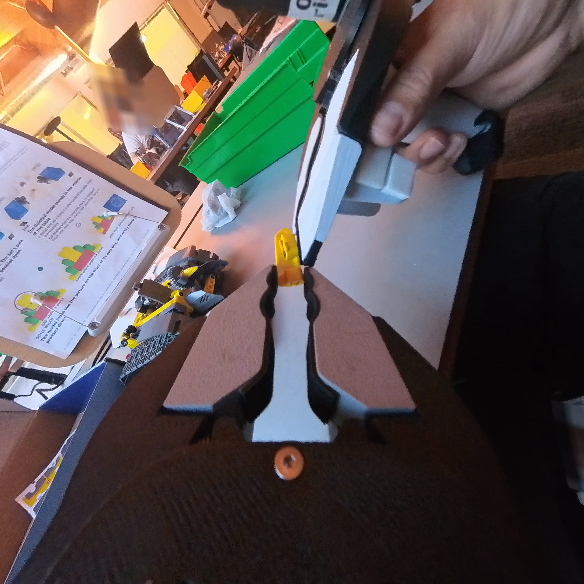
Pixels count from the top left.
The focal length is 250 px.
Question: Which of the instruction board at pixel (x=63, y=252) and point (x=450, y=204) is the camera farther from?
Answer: instruction board at pixel (x=63, y=252)

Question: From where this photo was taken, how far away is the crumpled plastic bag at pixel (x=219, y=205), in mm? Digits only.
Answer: 454

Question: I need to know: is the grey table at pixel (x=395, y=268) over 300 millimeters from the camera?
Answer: Nope

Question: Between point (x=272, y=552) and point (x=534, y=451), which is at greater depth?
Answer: point (x=534, y=451)

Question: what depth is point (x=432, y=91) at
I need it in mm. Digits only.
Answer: 122

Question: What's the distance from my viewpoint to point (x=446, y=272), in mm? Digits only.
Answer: 162

